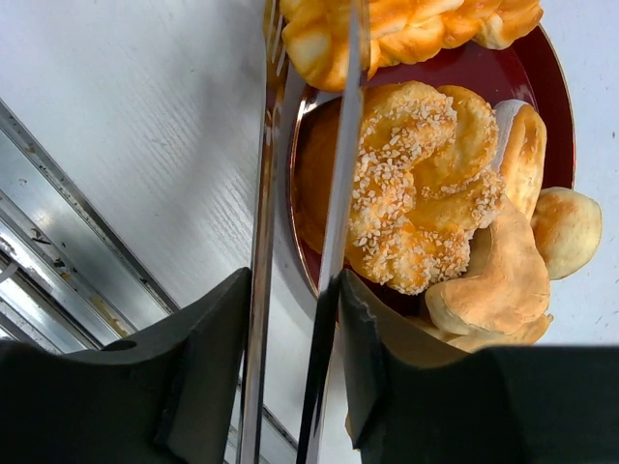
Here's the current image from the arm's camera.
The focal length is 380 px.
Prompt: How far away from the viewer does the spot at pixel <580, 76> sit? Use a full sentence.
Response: The spot at pixel <580, 76> has a depth from the camera of 39.1 centimetres.

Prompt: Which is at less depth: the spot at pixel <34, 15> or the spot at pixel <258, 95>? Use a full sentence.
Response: The nearer to the camera, of the spot at pixel <34, 15> and the spot at pixel <258, 95>, is the spot at pixel <34, 15>.

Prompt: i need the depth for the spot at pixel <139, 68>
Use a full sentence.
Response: The distance from the camera to the spot at pixel <139, 68> is 20.2 centimetres.

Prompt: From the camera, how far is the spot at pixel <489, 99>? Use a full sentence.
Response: The range from the camera to the spot at pixel <489, 99> is 32.5 centimetres.

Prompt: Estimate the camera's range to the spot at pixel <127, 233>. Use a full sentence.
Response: In this image, the depth of the spot at pixel <127, 233> is roughly 20.8 centimetres.

